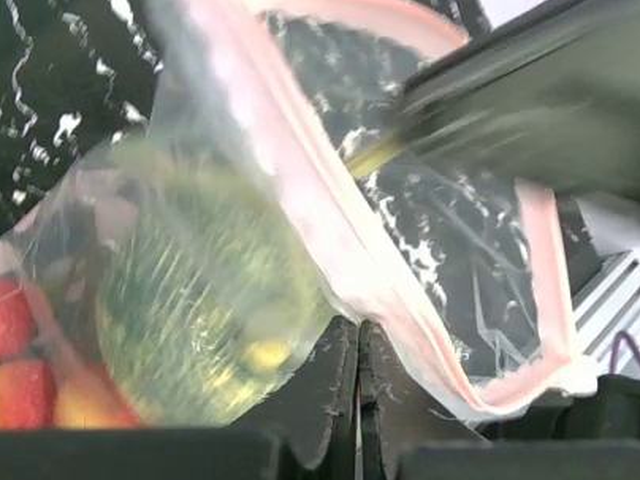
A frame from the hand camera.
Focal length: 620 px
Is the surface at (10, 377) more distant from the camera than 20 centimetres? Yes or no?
Yes
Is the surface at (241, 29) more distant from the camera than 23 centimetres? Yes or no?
No
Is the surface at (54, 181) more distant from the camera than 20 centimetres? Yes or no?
Yes
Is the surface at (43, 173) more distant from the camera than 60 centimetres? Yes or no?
No
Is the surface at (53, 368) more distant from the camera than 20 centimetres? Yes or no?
Yes
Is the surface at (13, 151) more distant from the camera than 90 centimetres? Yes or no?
No
